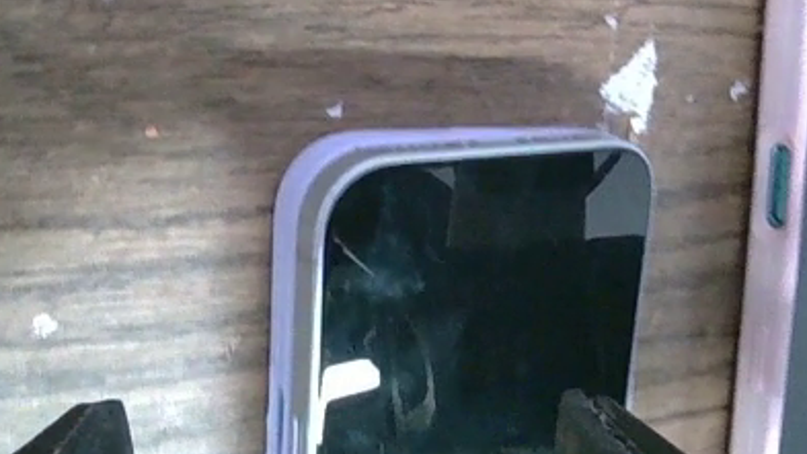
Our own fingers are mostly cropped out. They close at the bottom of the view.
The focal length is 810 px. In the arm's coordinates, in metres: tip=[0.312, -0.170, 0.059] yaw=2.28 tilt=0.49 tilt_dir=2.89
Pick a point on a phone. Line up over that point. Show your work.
Phone: at (456, 270)
Where the gripper would land: (228, 312)
Gap right in the image ≈ 0.032 m
Gap up in the image ≈ 0.010 m
Image right, in the arm's axes = (cos(yaw), sin(yaw)) = (cos(2.28), sin(2.28)) = (-0.651, 0.759)
Image up, in the arm's axes = (-sin(yaw), cos(yaw)) = (-0.759, -0.651)
Move = gap right · image right + gap up · image up = 0.032 · (-0.651, 0.759) + 0.010 · (-0.759, -0.651) = (-0.028, 0.018) m
Target = tip + move = (0.312, -0.170) + (-0.028, 0.018) = (0.284, -0.152) m
Length of the move = √((-0.028)² + 0.018²) = 0.033 m
Lined up already (within 0.02 m)? 0.033 ≥ 0.02, so no
